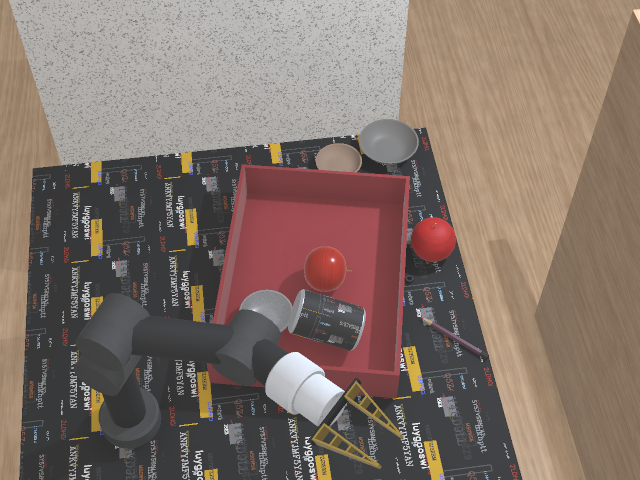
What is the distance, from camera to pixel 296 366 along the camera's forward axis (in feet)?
4.225

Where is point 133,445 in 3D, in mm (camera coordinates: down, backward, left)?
(314, -1521, 285)

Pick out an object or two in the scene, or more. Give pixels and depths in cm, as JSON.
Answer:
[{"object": "can", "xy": [327, 320], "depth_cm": 157.0}, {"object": "bowl", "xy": [388, 141], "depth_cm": 190.3}]

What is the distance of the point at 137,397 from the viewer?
1.470m

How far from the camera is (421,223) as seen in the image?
1.711 m

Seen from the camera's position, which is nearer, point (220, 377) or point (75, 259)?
point (220, 377)

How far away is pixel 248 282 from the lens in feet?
5.615

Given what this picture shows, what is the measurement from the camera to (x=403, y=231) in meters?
1.686

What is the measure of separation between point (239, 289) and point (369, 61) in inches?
26.75

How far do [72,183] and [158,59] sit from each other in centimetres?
35.5

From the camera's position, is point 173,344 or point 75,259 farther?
point 75,259

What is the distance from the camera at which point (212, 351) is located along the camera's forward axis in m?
1.324

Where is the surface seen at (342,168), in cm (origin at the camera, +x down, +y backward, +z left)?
(-13.4, -186.3, -4.2)

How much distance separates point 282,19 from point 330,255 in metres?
0.596

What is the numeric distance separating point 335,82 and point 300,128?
0.156 metres

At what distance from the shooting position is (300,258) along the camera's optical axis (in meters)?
1.742

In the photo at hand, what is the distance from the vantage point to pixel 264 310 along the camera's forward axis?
5.488ft

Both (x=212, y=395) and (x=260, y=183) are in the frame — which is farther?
(x=260, y=183)
